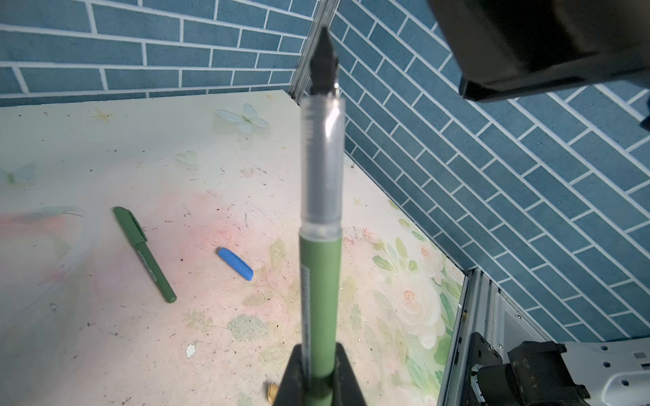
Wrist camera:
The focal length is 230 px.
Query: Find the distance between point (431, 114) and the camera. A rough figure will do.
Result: 0.55 meters.
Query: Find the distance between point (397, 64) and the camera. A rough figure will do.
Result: 0.55 meters.
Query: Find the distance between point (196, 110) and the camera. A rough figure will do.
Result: 0.47 meters.
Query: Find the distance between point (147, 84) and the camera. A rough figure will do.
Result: 0.42 meters.
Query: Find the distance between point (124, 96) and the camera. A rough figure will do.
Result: 0.41 meters.
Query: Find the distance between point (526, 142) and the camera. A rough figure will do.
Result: 0.47 meters.
